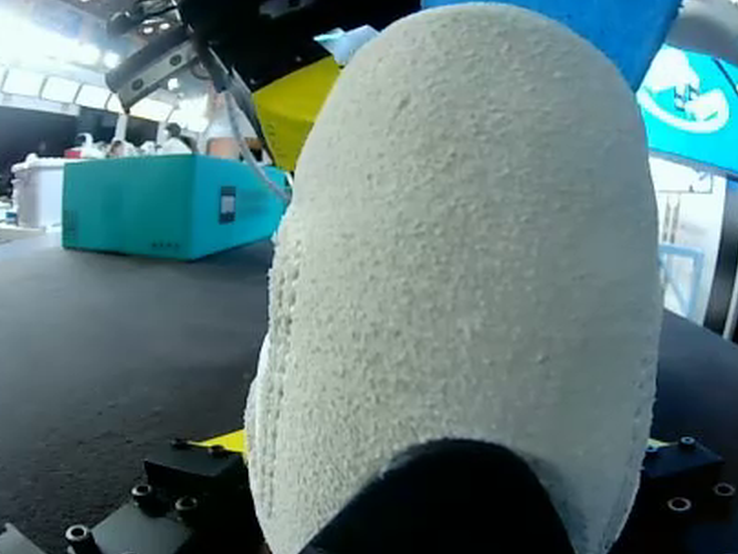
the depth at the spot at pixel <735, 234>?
Looks like 125.6 cm.
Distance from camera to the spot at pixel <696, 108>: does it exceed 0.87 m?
yes
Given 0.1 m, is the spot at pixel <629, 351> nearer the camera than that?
yes
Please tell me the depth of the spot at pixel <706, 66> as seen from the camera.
Close to 103.1 cm.
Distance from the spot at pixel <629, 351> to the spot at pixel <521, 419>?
Around 1.8 cm.
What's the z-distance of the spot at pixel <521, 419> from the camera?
Close to 4.4 cm.
